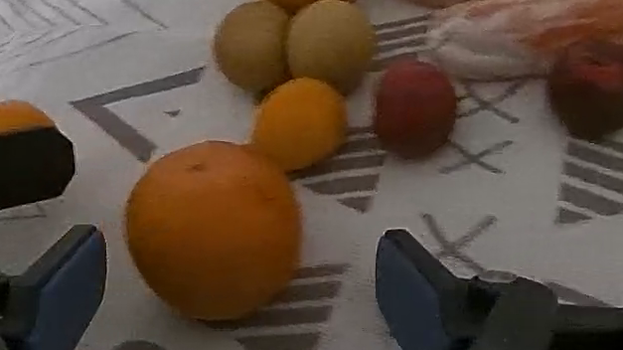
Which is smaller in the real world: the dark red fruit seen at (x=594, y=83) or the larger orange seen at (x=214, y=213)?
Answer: The dark red fruit
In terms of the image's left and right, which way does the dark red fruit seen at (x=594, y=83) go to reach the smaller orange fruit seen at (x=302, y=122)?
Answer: Left
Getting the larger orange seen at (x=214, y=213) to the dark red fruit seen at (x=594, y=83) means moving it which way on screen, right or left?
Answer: Right
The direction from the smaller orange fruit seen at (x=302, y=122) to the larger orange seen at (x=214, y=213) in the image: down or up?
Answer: Down
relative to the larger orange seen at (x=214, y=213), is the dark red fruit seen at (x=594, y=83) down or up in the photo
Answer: Up
